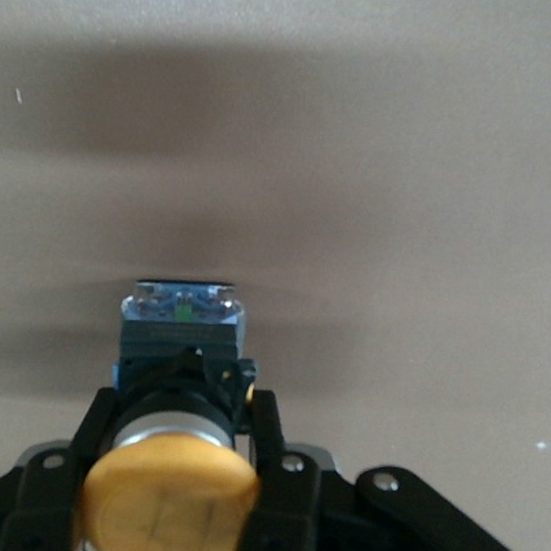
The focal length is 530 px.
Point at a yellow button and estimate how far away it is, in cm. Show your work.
Pixel: (173, 493)
Opposite edges: (83, 494), (256, 494)
Span in pixels = 256 - 83 = 173 px
Real span ≈ 3.5 cm
Distance from the camera = focal length * real span / span in pixels = 530 * 3.5 / 173 = 10.7 cm
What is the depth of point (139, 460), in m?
0.10
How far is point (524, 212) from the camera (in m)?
0.17
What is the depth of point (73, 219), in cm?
16.6
